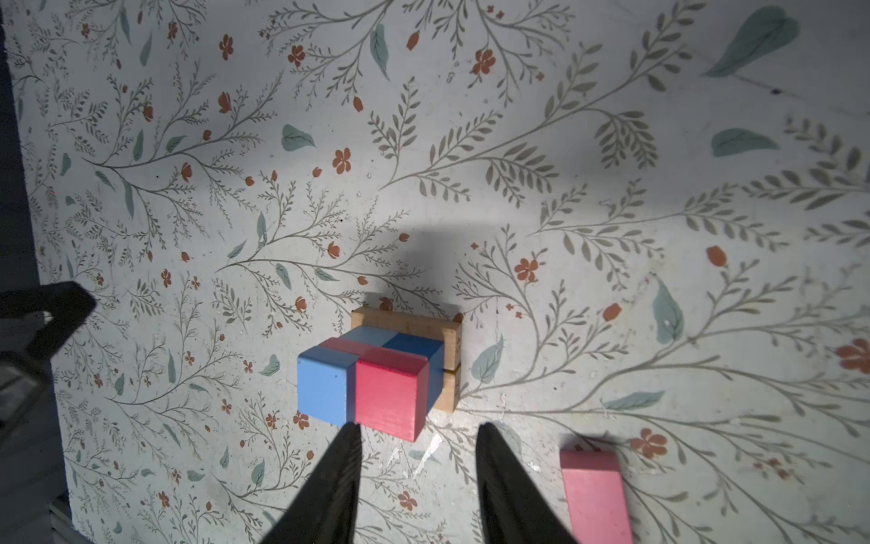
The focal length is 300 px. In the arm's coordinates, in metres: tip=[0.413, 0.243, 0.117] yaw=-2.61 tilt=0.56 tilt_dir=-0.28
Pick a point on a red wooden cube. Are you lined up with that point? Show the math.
Red wooden cube: at (391, 372)
Going straight down, the gripper lands at: (482, 339)
Gap right in the image ≈ -0.029 m
Gap up in the image ≈ 0.001 m
Image right, in the arm's axes = (cos(yaw), sin(yaw)) = (cos(-2.61), sin(-2.61)) = (-0.862, -0.507)
Image up, in the arm's axes = (-sin(yaw), cos(yaw)) = (0.507, -0.862)
Move = gap right × image right + gap up × image up = -0.029 × (-0.862, -0.507) + 0.001 × (0.507, -0.862) = (0.026, 0.014) m
Goal = tip + move = (0.413, 0.243) + (0.026, 0.014) = (0.439, 0.257) m
Distance to move = √(0.026² + 0.014²) = 0.030 m
Lined up (within 0.02 m)? 0.030 ≥ 0.02, so no
